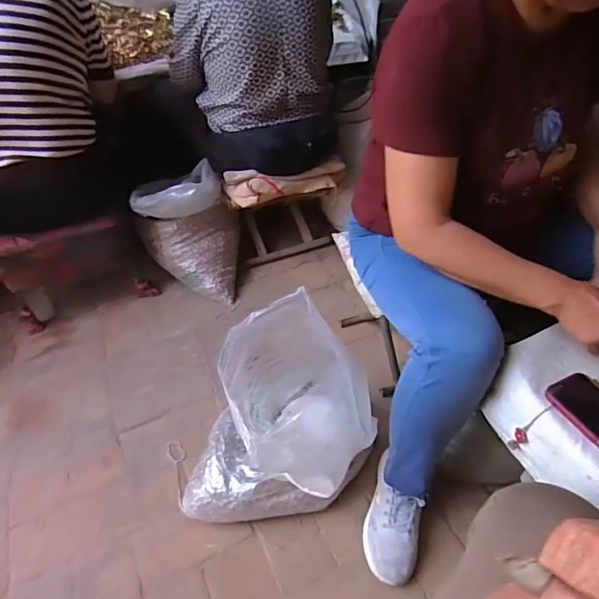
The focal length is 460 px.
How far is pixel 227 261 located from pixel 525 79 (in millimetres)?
903

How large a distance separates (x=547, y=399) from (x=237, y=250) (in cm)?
94.3

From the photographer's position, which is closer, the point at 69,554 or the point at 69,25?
the point at 69,554

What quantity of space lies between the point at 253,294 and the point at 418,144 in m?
0.797

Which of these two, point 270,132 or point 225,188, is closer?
point 270,132

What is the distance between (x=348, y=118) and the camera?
1.321 metres

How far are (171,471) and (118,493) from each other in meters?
0.110

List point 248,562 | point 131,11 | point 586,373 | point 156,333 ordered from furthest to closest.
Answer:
point 131,11 → point 156,333 → point 248,562 → point 586,373

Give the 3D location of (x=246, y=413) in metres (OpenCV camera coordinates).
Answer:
(-0.096, 0.206, 0.829)

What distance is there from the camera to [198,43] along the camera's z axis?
105.9 cm

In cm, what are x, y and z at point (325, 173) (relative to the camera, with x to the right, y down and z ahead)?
(7.2, -35.2, 127.4)

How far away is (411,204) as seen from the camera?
0.674 meters

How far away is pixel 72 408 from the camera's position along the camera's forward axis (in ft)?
3.544

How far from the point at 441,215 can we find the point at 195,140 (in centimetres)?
82.0

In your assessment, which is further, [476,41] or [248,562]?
[248,562]

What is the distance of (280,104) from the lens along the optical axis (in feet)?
3.662

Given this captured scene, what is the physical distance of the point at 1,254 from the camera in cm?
108.5

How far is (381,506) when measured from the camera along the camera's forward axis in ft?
2.835

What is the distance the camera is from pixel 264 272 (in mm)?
1395

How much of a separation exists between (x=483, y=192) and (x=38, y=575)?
1.019m

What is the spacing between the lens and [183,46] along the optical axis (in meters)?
1.091

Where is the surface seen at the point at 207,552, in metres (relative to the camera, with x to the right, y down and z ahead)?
(-0.174, 0.478, 0.863)

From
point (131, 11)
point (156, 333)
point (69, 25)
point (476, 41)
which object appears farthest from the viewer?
point (131, 11)
